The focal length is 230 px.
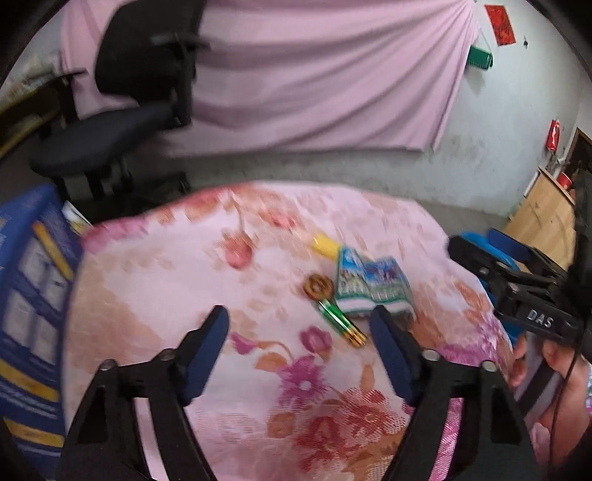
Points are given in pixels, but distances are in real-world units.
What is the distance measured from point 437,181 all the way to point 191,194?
155.2 centimetres

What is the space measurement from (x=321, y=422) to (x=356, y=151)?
118.8 centimetres

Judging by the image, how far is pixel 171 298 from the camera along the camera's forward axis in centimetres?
13.0

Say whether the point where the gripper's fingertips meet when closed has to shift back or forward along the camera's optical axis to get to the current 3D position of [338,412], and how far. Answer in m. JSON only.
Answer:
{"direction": "back", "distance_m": 0.033}

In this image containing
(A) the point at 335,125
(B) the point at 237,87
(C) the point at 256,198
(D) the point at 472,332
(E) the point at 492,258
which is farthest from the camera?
(A) the point at 335,125

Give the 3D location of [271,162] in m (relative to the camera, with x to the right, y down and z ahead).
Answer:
(-0.126, -0.421, 1.039)

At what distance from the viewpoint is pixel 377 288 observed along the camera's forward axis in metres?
0.16

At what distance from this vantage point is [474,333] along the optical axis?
155mm

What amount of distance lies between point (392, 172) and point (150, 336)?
1.38m

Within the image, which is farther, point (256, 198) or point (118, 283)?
point (256, 198)

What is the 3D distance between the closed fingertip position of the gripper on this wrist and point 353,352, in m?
0.05

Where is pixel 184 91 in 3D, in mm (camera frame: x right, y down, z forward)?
(-286, -401, 421)

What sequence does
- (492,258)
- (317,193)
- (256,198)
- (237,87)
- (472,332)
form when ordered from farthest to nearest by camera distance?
1. (237,87)
2. (317,193)
3. (256,198)
4. (472,332)
5. (492,258)

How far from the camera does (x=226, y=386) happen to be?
10.0 cm

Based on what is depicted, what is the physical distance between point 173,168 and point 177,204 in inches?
35.78

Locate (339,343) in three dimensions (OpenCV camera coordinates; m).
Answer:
(0.027, 0.060, 0.135)

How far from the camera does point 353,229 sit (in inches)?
9.55

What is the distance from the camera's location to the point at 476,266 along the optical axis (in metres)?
0.11

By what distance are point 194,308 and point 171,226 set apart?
0.10 meters

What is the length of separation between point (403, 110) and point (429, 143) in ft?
1.00

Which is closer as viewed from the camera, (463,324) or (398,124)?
(463,324)

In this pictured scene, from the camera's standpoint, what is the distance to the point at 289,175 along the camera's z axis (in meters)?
1.12

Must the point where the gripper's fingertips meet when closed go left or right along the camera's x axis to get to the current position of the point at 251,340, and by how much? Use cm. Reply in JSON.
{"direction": "left", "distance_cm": 2.7}

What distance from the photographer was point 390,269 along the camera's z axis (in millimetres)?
177

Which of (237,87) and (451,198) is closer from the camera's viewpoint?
(237,87)

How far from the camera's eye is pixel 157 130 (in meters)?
0.42

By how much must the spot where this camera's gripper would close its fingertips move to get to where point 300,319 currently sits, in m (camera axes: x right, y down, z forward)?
(0.002, 0.011, 0.015)
